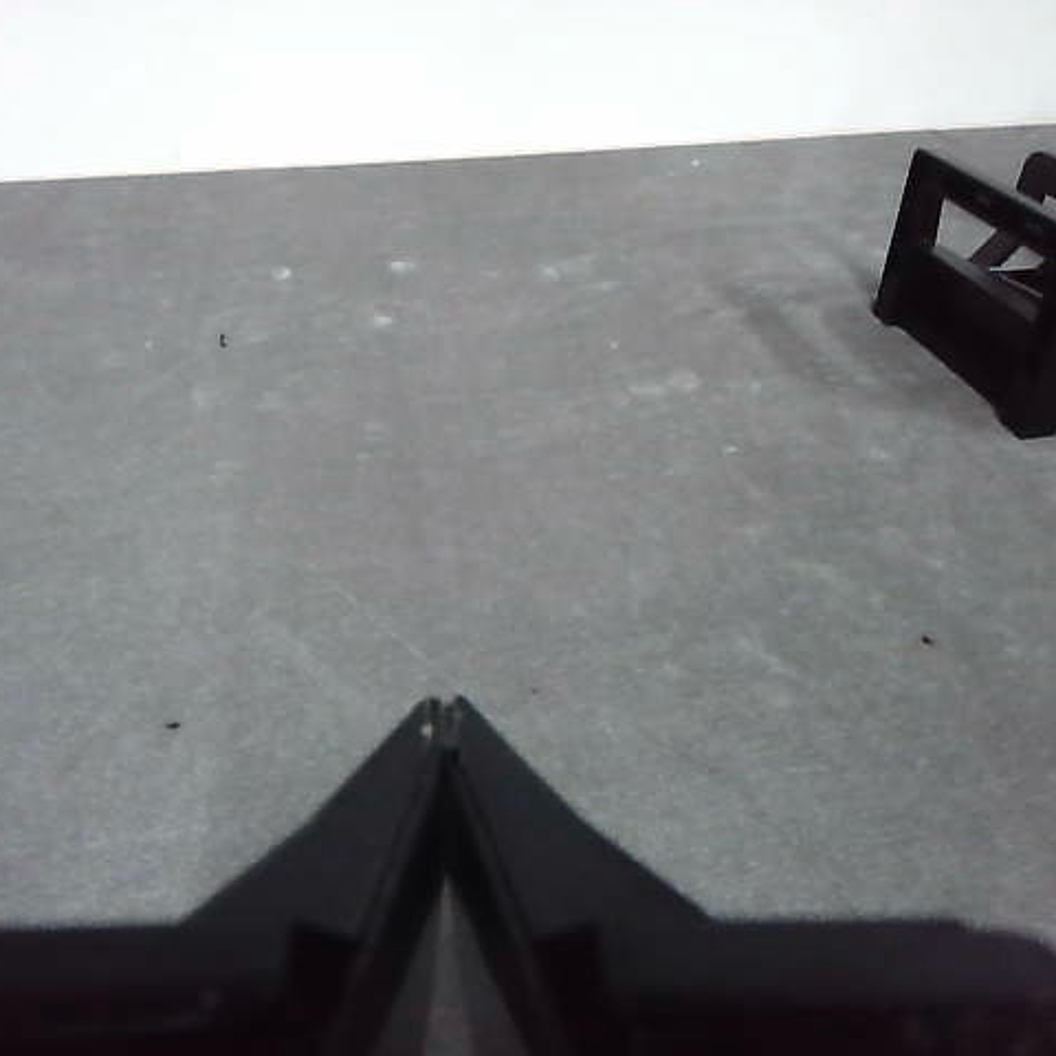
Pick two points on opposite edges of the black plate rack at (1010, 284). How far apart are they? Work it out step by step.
Actual size ~ 8.9 cm
Edge pixels: (1001, 188), (1001, 419)
Size in the image = 419 - 188 = 231 px
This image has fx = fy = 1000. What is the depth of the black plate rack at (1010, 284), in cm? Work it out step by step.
Distance = focal length * actual size / size in the image = 1000 * 8.9 / 231 = 38.5 cm
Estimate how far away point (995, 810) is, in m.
0.247
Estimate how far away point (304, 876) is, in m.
0.085
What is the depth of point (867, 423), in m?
0.401
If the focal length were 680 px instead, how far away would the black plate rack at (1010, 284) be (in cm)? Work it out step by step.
Distance = focal length * actual size / size in the image = 680 * 8.9 / 231 = 26.2 cm
